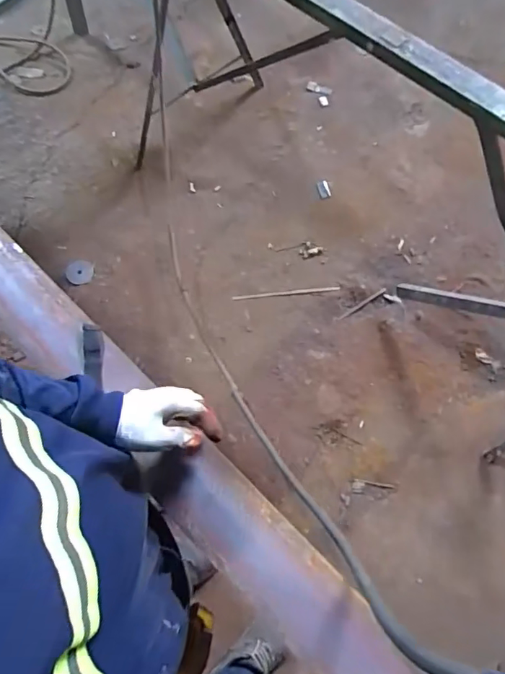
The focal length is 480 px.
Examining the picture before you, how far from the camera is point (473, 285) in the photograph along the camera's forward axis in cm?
167.2

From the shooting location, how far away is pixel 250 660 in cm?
113.8

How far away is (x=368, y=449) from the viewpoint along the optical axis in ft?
4.71

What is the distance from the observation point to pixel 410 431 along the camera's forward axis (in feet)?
4.87

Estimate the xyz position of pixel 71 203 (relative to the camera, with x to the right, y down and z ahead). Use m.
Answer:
(-0.646, -0.474, 1.716)

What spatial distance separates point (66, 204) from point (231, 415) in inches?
37.81

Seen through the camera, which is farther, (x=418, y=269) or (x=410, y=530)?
(x=418, y=269)

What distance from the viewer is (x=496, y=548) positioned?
1337 mm

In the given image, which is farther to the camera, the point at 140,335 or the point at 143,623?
the point at 140,335

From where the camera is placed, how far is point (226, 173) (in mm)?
1817

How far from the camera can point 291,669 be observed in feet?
3.64

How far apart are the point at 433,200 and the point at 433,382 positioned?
782mm

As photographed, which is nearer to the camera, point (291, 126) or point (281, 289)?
point (281, 289)

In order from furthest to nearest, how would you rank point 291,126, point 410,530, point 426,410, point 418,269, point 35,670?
point 291,126 → point 418,269 → point 426,410 → point 410,530 → point 35,670

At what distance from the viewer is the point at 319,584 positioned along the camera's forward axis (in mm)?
570

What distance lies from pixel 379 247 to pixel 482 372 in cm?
54.9

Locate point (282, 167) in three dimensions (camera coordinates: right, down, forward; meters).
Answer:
(0.115, -0.650, 1.852)

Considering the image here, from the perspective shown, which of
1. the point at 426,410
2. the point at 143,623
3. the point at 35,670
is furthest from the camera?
the point at 426,410

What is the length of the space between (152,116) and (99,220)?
1.387 ft

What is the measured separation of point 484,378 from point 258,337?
73.6 cm

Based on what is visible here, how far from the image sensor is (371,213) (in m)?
1.83

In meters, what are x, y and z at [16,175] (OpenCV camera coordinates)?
(-0.851, -0.582, 1.742)

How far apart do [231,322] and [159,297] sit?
24.6 cm
